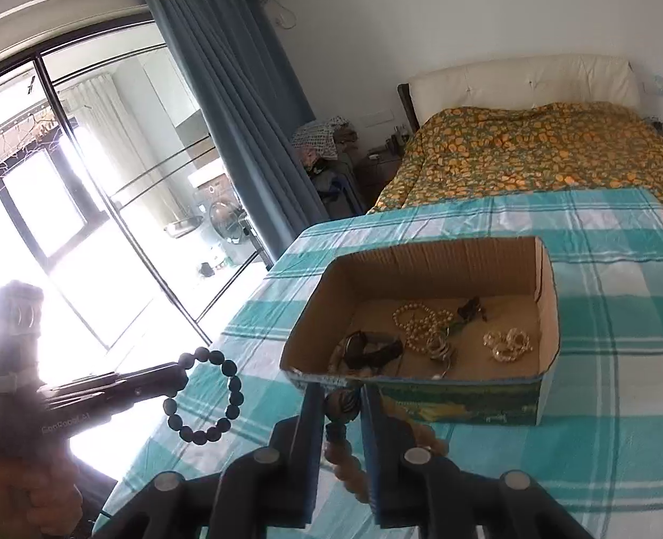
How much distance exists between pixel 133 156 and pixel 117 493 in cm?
315.1

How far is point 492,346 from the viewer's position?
33.8 centimetres

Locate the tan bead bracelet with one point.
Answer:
(348, 469)

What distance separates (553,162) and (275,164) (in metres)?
1.536

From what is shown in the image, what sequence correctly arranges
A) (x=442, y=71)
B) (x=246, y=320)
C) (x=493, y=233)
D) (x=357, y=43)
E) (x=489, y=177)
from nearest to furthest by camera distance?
(x=493, y=233)
(x=246, y=320)
(x=489, y=177)
(x=442, y=71)
(x=357, y=43)

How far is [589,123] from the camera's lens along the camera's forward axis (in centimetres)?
133.3

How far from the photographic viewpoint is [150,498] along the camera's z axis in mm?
51

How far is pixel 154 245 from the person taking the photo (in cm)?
281.1

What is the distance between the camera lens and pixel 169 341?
2392 mm

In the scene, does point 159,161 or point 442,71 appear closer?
point 442,71

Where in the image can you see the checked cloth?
(638, 416)

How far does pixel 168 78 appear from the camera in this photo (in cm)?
224.2

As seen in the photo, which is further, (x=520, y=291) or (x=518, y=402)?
(x=520, y=291)

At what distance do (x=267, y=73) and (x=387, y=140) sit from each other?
1.074 meters

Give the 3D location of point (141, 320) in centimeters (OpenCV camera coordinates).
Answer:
(-179.1, 43.2, 267.6)

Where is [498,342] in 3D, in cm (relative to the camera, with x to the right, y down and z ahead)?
(19.5, 8.1, 33.8)

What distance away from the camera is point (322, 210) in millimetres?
2154

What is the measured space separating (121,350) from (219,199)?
163.1 cm

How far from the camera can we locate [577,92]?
141.1 centimetres
